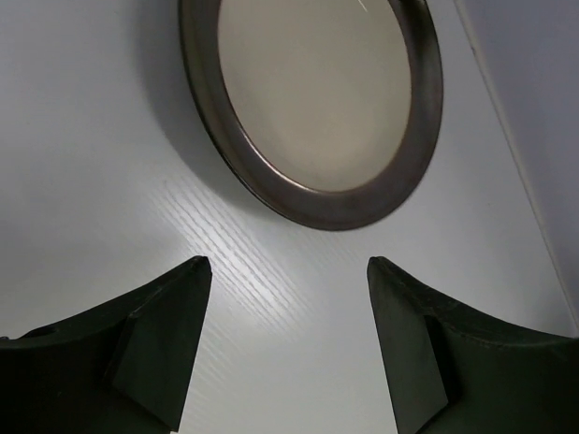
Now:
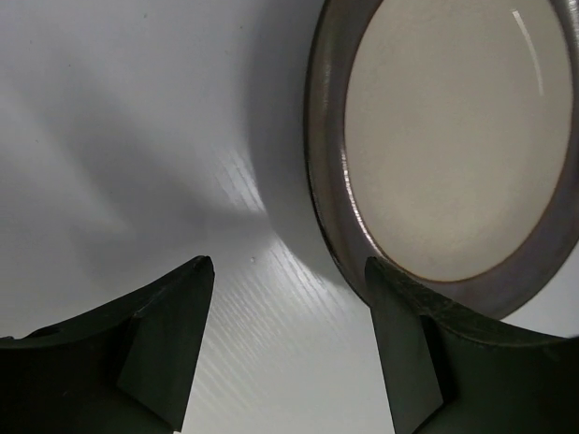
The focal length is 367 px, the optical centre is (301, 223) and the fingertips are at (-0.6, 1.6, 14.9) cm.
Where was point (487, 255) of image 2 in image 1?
[364, 172]
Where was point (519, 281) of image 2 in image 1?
[393, 189]
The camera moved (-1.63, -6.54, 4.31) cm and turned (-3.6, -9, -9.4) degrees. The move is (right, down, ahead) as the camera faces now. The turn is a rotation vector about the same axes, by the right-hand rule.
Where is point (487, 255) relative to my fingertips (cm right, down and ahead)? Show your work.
In image 1: (364, 172)
Lens distortion: small
Without the rotation = (364, 172) rotated by (3.6, 9, 9.4) degrees = (436, 162)
Parallax in y = 162 - 255 = -93 px
Pixels from centre = 162 - 223 = -61 px
Depth = (focal length * move down - pixels from centre * move ahead) / parallax = (367 * (-6.54) - (-61) * 4.31) / (-93) = (-2400.18 - (-262.91)) / (-93) = -2137.27 / (-93) = 23.0 cm
Right of the camera ~ 11.8 cm
Down from the camera ~ 2.1 cm
Offset = (right, down, depth) - fingertips = (11.8, 2.1, 23.0) - (-0.6, 1.6, 14.9) = (12.4, 0.5, 8.1) cm
Between the fingers? no
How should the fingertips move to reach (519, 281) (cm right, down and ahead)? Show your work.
In image 1: (393, 189)
Lens distortion: small
Without the rotation = (393, 189) rotated by (3.6, 9, 9.4) degrees = (465, 185)
Parallax in y = 185 - 281 = -96 px
Pixels from centre = 185 - 223 = -38 px
Depth = (focal length * move down - pixels from centre * move ahead) / parallax = (367 * (-6.54) - (-38) * 4.31) / (-96) = (-2400.18 - (-163.78)) / (-96) = -2236.4 / (-96) = 23.3 cm
Right of the camera ~ 14.0 cm
Down from the camera ~ 3.7 cm
Offset = (right, down, depth) - fingertips = (14.0, 3.7, 23.3) - (-0.6, 1.6, 14.9) = (14.6, 2.1, 8.4) cm
Between the fingers? no
